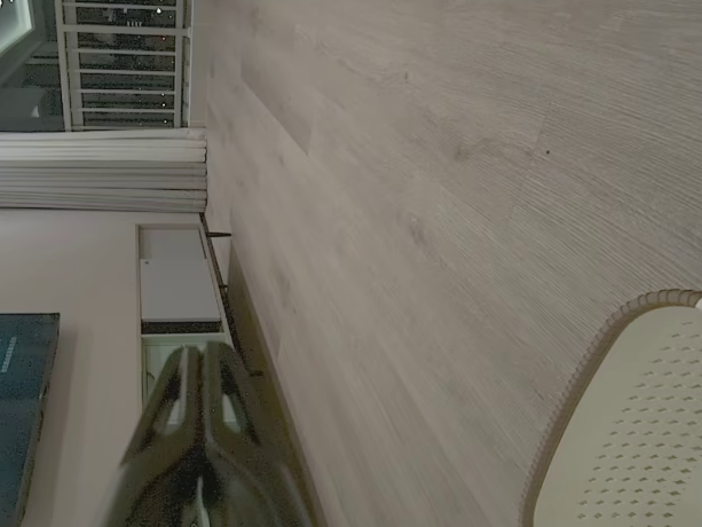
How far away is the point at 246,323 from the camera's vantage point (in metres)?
2.708

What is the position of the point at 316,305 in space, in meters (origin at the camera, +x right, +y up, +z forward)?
(-0.102, -0.126, 1.712)

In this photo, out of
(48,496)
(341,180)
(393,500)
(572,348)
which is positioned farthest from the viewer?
(48,496)

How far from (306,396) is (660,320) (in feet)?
4.780

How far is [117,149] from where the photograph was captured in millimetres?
3854

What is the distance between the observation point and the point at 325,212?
5.268 feet

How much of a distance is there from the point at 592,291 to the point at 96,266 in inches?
122.34

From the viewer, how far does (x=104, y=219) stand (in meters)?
3.904

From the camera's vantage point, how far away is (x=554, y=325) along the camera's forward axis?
0.783 m

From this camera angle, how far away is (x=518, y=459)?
2.798 feet

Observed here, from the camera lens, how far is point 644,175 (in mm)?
657

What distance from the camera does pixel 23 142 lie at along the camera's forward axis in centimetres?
373.2

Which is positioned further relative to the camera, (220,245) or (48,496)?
(220,245)

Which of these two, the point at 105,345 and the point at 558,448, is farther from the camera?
the point at 105,345

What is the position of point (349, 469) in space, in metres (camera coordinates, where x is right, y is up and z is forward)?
(-0.006, -0.518, 1.477)

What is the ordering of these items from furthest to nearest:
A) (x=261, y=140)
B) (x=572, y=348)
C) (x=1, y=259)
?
(x=1, y=259) → (x=261, y=140) → (x=572, y=348)

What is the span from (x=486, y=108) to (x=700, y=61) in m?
0.331

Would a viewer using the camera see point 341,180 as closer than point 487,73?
No

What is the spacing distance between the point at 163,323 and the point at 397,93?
1354 millimetres

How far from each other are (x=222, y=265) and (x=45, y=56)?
7.678 ft

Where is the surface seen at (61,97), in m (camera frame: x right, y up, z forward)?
(-2.245, 1.319, 4.132)

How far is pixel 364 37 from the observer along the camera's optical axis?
132.1 cm

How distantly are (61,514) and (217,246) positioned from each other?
195.9 cm
